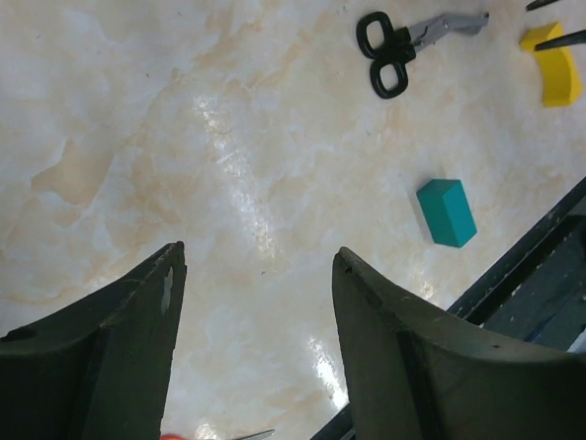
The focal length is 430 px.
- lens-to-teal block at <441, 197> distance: 326 mm.
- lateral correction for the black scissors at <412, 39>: Right.
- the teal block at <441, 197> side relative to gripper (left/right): Right.
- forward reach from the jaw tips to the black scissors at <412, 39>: 227 mm.
